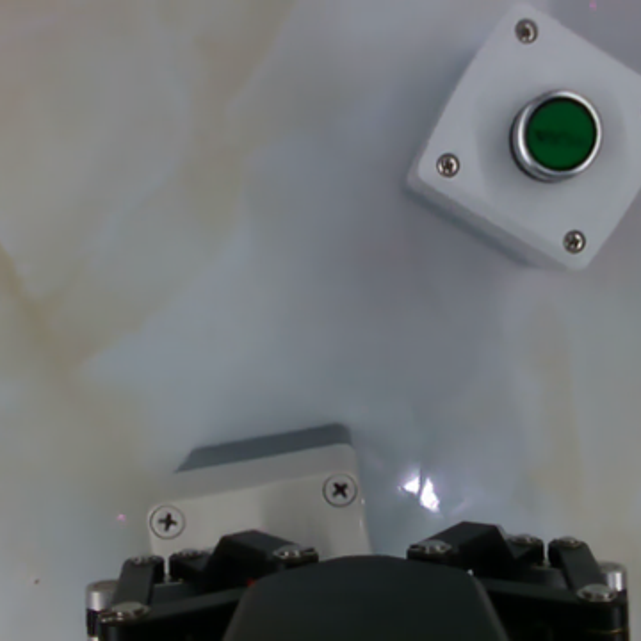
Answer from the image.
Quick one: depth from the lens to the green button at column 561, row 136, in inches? Roughly 10.7 in.
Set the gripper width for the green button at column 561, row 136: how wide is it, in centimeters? Close to 2.4 cm.
